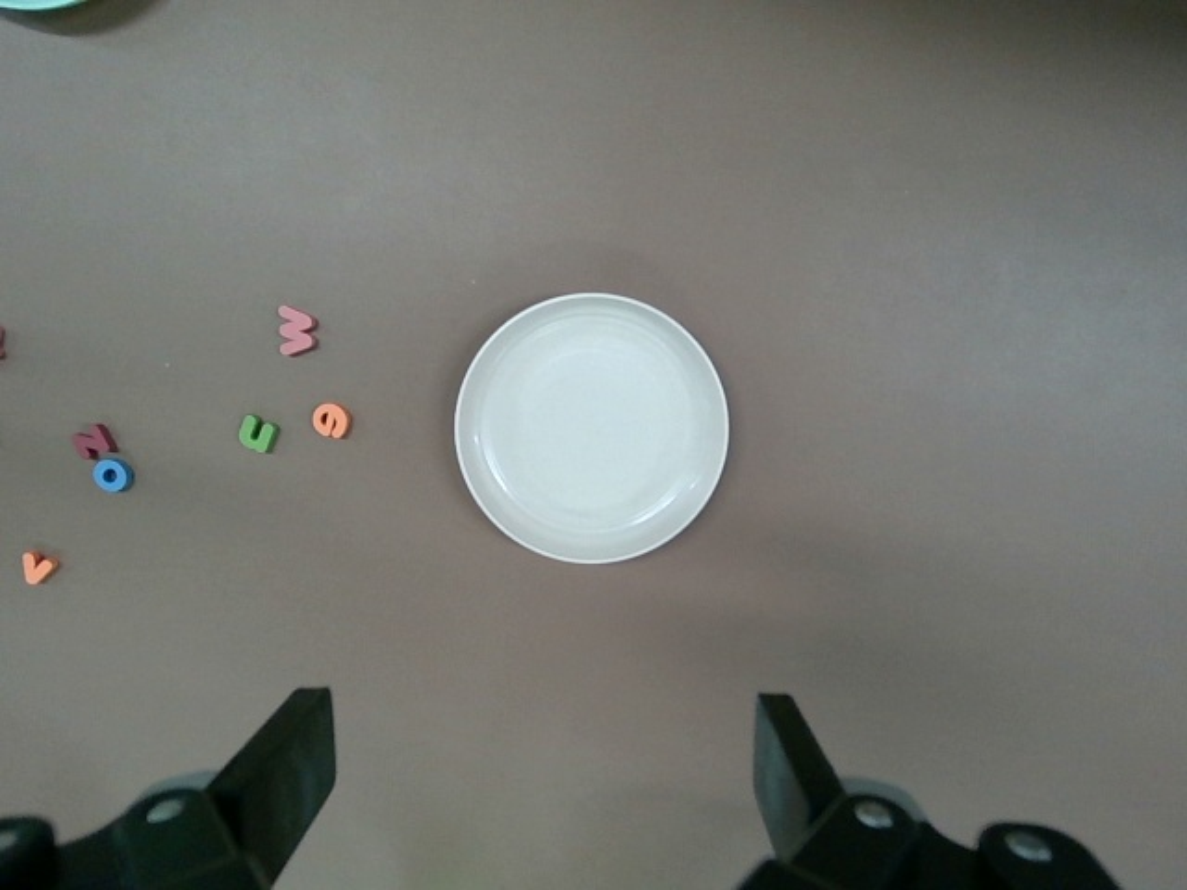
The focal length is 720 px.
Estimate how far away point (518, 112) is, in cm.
50.4
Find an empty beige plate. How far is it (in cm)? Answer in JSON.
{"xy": [594, 425], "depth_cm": 54.0}
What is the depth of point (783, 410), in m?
0.543
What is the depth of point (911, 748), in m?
0.592
